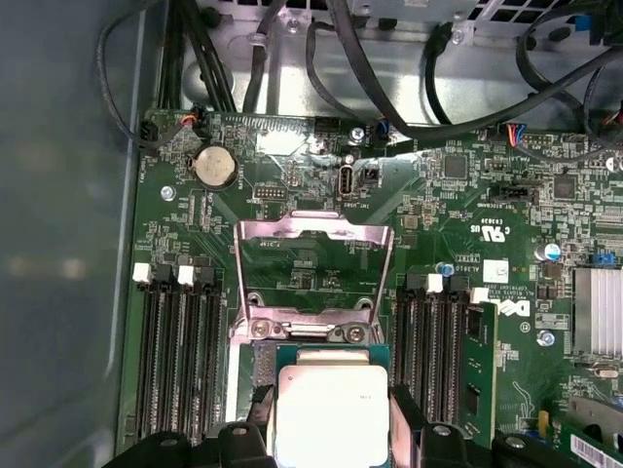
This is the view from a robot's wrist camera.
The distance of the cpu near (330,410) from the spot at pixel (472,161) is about 142 millimeters.
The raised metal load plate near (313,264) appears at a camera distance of 196 millimeters.
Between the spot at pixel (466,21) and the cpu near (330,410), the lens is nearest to the cpu near (330,410).
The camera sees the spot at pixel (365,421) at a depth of 147 millimeters.
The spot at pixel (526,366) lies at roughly 194 millimeters from the camera.
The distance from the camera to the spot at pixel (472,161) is 201 millimeters.
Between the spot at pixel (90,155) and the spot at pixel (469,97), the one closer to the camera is the spot at pixel (90,155).
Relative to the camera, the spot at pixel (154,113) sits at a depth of 199 millimeters.
